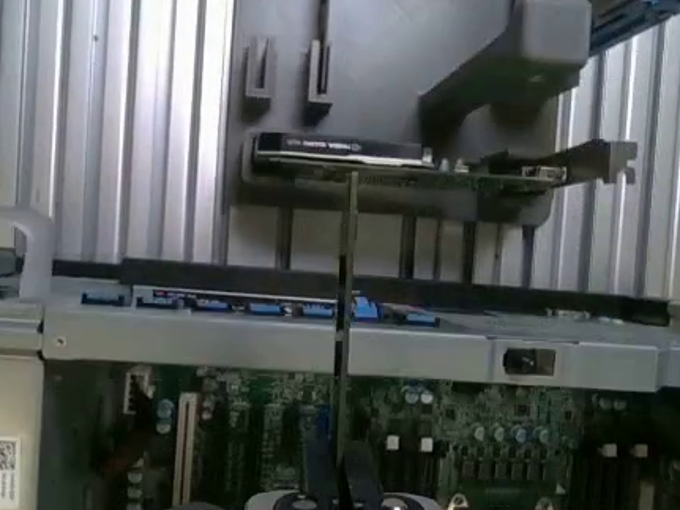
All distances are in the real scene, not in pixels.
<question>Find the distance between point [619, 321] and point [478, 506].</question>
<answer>About 14.3 cm.</answer>
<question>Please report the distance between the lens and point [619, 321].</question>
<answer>Somewhere near 39.6 cm.</answer>
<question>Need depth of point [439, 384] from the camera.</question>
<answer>38.4 cm or so.</answer>
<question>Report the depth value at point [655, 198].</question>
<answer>I'd estimate 43.3 cm.</answer>
